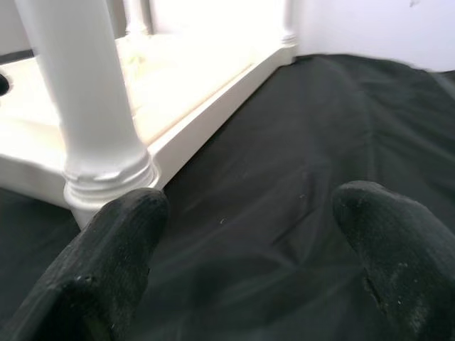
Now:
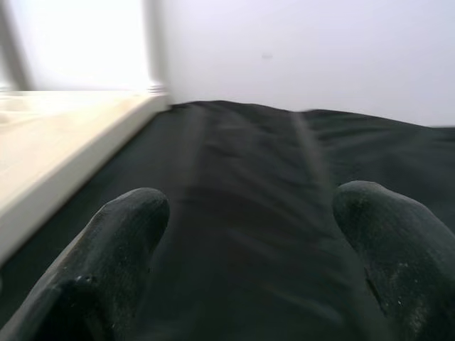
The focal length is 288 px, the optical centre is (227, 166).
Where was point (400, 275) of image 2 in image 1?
on the gripper
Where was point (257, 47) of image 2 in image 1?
out of view
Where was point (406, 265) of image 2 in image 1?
on the gripper
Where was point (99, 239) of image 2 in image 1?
on the gripper
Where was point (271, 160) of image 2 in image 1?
[424, 120]
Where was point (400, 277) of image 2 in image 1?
on the gripper
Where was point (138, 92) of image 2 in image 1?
[264, 39]
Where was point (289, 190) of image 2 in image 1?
out of view
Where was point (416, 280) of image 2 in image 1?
on the gripper
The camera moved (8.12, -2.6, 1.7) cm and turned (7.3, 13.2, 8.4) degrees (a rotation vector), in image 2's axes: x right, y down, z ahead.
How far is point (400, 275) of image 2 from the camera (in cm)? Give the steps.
Same point in image 1: it moves with the camera, so can't triangulate
Depth by eye ≈ 6.6 cm
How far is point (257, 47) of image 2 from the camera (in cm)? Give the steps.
Same point in image 1: out of view, so can't triangulate
Depth by eye ≈ 49.2 cm
